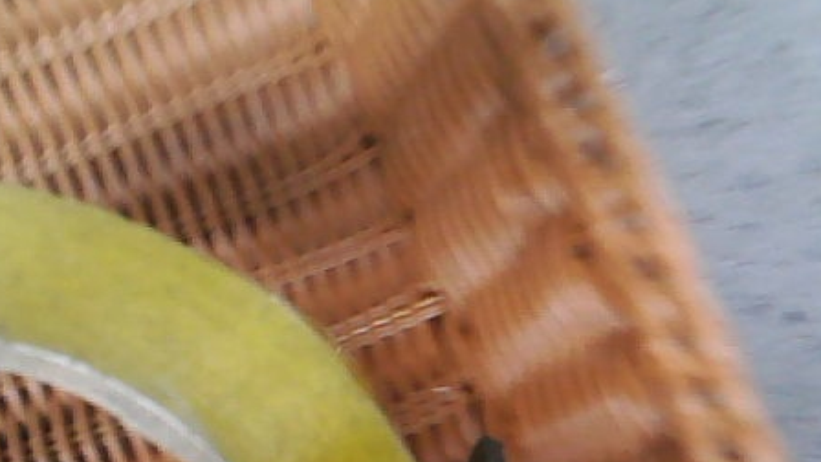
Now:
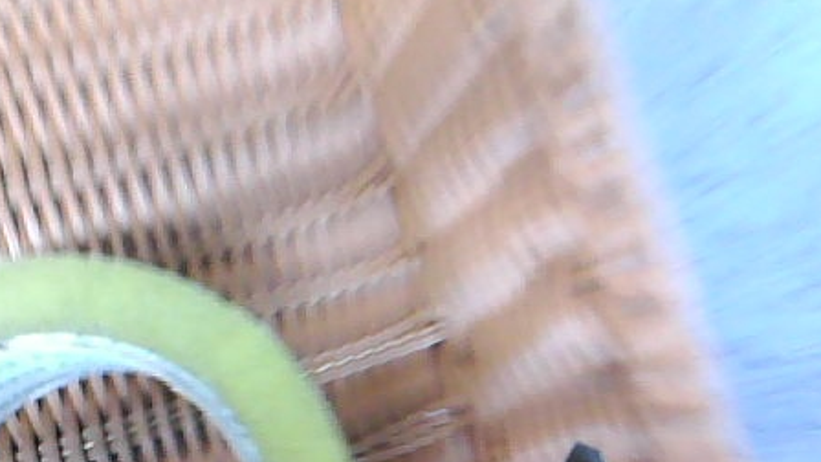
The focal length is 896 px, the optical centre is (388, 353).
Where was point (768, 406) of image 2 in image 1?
[807, 363]
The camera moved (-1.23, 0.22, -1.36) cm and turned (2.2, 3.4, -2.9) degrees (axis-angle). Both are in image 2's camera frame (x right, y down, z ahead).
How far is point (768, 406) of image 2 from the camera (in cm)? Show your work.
Same point in image 1: (807, 363)
Lens distortion: small
With the camera's turn undone = (807, 363) rotated by (-2.2, -3.4, 2.9) degrees = (743, 416)
Parallax in x = 743 − 768 = -25 px
Pixels from centre = 743 − 388 = 355 px
Depth = (focal length × move right − pixels from centre × move ahead) ÷ parallax = (896 × (-1.23) − 355 × (-1.36)) ÷ (-25) = (-1102.08 − (-482.8)) ÷ (-25) = -619.28 ÷ (-25) = 24.8 cm
